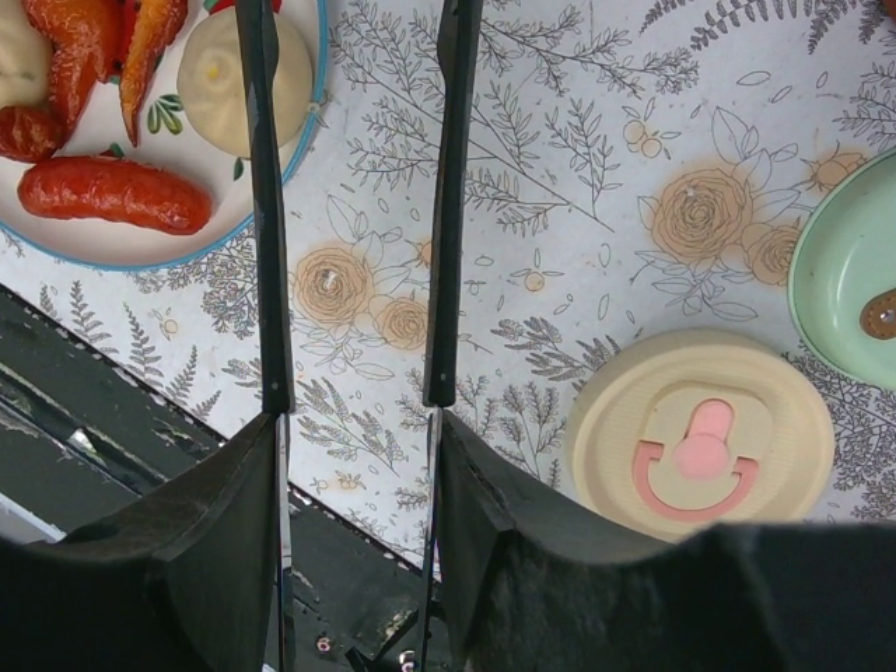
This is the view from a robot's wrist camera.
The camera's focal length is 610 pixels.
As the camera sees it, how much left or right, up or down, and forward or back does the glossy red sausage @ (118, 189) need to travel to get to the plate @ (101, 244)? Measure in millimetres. left: 19; down: 20; forward: 27
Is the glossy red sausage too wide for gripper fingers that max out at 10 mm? Yep.
